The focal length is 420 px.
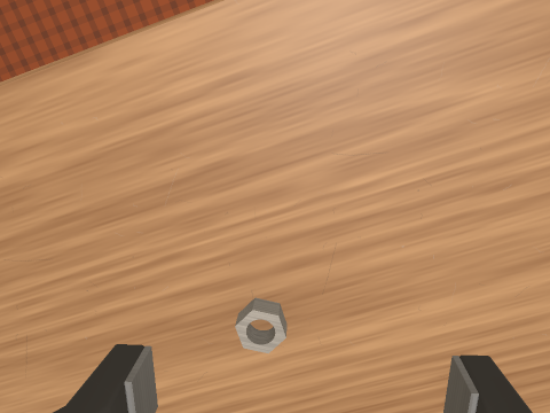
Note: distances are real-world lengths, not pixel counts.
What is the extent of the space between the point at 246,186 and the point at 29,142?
11.6 centimetres

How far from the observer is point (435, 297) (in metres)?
0.240

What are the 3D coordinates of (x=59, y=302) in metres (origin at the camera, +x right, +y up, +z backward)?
(-0.128, -0.057, -0.257)

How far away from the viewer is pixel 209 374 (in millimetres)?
266

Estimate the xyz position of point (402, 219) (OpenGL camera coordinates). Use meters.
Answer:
(0.069, -0.007, -0.227)

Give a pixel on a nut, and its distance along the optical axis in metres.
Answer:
(257, 335), 0.248 metres

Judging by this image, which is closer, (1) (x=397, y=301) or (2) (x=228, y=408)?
(1) (x=397, y=301)

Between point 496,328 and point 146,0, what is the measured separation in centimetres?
96.1

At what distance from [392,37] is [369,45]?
1.1cm

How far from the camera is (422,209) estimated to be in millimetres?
225

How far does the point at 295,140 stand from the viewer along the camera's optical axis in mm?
218

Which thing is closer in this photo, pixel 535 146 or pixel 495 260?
pixel 535 146

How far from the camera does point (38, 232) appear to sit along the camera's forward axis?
0.798 feet

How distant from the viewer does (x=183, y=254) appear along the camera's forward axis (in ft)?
0.793

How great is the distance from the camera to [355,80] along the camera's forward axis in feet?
0.678

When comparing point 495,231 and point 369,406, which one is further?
point 369,406

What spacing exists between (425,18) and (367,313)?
0.524 ft

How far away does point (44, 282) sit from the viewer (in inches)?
9.96
